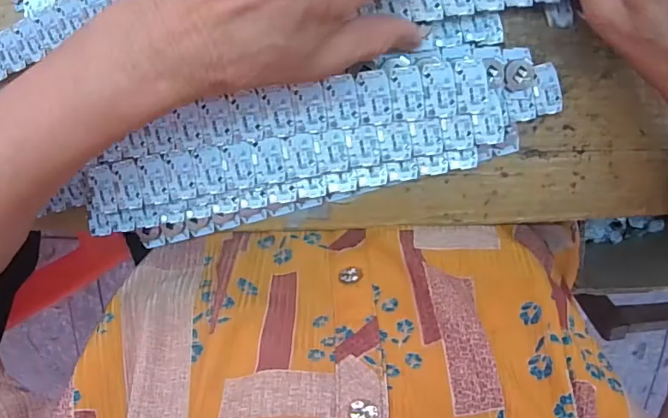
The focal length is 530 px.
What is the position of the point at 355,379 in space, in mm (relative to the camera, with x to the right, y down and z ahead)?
(10, 77, 229)

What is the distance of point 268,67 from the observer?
213 millimetres

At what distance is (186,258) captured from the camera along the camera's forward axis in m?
0.33

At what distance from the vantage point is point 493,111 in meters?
0.28

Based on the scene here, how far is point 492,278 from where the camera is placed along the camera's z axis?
282 mm

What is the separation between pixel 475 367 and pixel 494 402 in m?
0.02

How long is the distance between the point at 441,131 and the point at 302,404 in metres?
0.16

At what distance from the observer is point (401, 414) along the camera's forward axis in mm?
215

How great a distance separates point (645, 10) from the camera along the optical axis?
204mm

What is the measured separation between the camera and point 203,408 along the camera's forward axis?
0.22 metres

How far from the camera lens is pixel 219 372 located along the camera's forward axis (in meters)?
0.23

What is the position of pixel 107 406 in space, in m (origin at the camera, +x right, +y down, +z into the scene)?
(-0.103, 0.093, 0.216)

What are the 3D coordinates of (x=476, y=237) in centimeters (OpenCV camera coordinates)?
(8.5, 1.8, 30.8)

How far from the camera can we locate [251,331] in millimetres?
253
